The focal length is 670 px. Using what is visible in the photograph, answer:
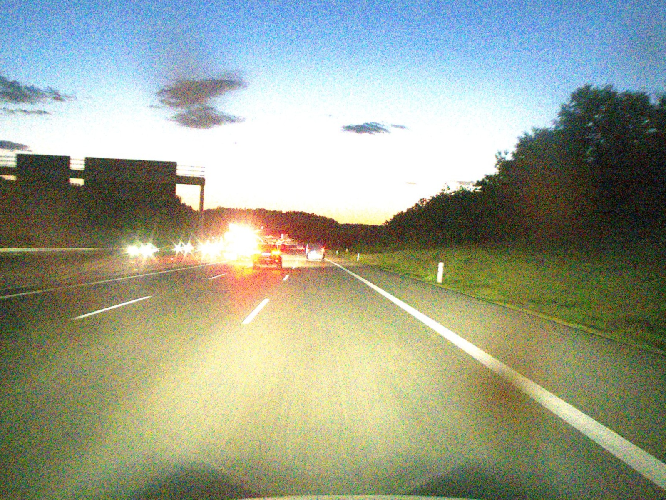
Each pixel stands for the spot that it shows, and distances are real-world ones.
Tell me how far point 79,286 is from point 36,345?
1434cm

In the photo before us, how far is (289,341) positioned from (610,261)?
1658 centimetres

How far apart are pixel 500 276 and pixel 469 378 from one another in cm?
2558

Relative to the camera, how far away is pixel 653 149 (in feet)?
149

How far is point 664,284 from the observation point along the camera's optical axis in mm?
18796

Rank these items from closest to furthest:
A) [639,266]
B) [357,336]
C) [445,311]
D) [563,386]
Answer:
[563,386] < [357,336] < [445,311] < [639,266]

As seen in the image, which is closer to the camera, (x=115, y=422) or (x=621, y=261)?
(x=115, y=422)

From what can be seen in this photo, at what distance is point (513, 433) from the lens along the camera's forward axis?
568 cm

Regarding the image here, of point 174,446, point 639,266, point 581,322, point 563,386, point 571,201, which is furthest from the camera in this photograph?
point 571,201

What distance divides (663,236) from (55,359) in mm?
20855

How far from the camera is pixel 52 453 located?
16.1 ft

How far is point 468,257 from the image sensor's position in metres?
42.1

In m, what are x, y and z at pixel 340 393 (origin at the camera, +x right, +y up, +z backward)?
(0.08, -1.42, -7.00)

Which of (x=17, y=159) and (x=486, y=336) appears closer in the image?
(x=486, y=336)

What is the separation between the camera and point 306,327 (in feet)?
42.1

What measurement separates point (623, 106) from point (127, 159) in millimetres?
52428

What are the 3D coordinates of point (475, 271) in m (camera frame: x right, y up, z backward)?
(7.96, -1.14, -37.60)

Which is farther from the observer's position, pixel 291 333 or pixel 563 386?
pixel 291 333

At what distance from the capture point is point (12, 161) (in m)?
64.3

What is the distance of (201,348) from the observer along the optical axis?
9.95m

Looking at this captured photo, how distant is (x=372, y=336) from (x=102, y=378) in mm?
5196

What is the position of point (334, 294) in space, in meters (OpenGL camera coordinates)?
(0.05, -1.39, -22.11)

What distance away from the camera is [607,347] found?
431 inches
